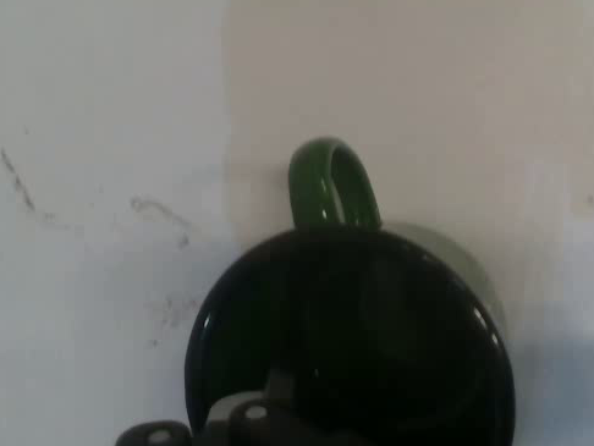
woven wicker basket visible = N
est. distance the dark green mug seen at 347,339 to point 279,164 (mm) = 71
